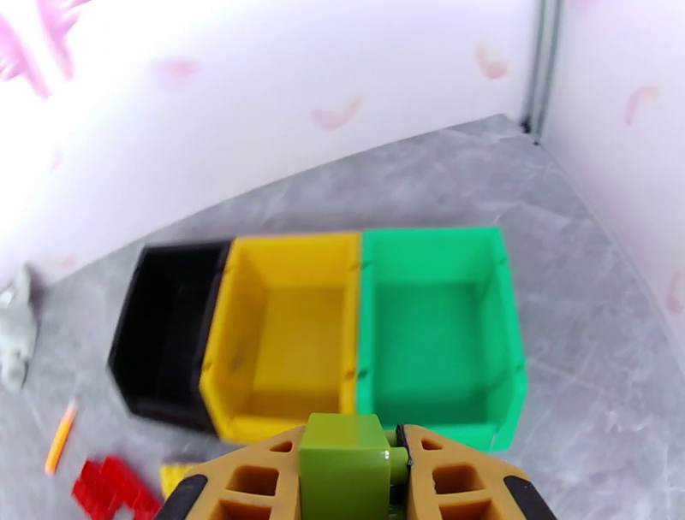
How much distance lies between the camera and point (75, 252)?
43.7cm

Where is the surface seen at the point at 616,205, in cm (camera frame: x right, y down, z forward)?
(36.0, -7.7, 38.2)

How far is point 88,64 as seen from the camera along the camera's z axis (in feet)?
0.835

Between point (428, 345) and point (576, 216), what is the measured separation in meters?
0.245

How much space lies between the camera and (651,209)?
318 millimetres

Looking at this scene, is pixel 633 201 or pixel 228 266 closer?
pixel 228 266

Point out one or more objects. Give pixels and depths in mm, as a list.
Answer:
- green lego (342, 467): 58 mm
- yellow bin (282, 343): 345 mm

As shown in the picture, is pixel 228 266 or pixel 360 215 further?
pixel 360 215

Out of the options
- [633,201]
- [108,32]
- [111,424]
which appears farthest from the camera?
[633,201]

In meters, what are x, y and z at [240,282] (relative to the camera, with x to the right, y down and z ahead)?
(-0.099, 0.018, 0.314)

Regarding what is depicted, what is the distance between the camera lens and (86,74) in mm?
262

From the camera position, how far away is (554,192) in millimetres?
393

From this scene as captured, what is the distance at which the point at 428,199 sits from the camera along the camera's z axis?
0.416 metres

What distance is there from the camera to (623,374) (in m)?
0.265

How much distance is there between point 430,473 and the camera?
0.062 meters

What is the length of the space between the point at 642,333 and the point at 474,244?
0.749 feet

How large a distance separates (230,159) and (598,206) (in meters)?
0.509

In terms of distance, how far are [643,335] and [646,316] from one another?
0.080 ft
